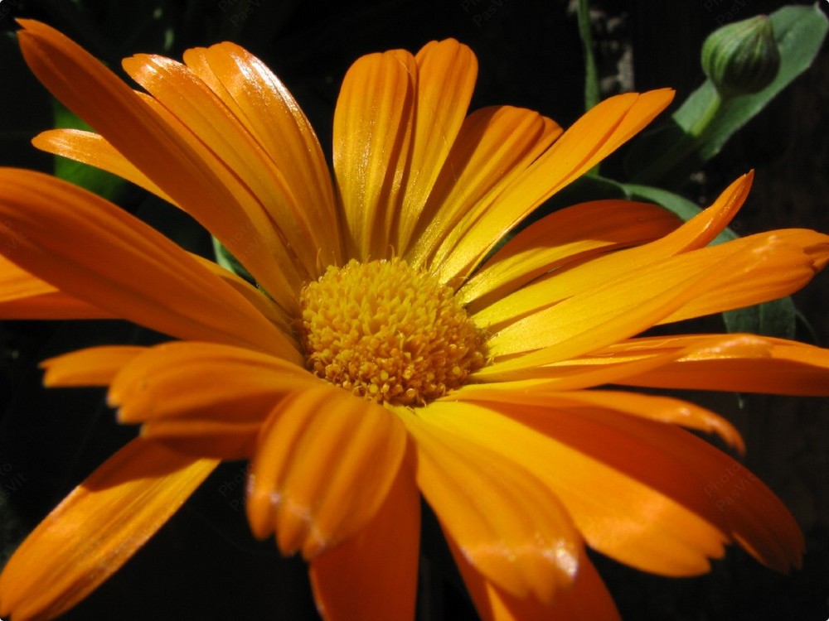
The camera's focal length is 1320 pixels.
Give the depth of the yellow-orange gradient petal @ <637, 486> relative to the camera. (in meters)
0.087 m
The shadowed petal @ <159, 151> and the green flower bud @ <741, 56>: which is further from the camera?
the green flower bud
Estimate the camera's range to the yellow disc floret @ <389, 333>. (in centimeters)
11.1 cm
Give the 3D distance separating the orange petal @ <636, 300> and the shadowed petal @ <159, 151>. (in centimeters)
3.9 cm
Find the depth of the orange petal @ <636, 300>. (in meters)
0.105 m
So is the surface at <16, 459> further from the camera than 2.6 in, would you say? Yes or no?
yes
